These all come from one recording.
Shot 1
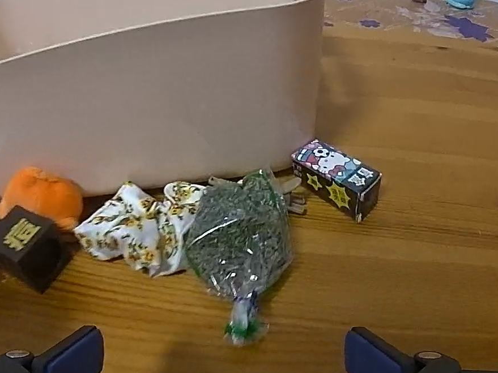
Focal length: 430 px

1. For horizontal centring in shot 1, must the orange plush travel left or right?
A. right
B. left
A. right
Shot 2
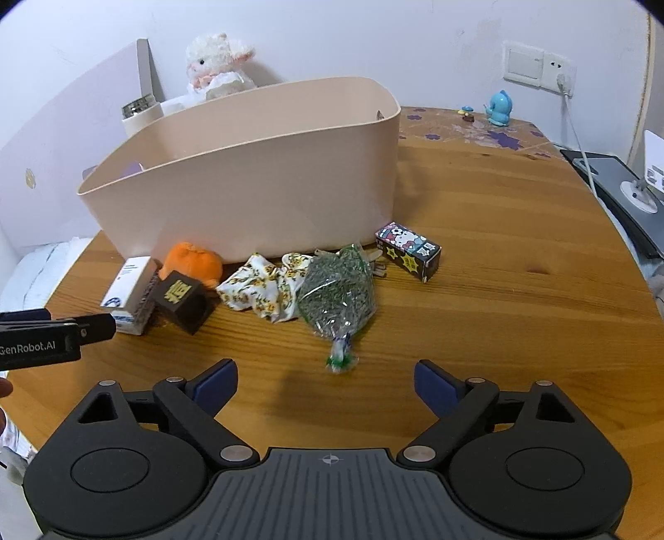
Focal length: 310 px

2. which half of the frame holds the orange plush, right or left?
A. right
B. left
B. left
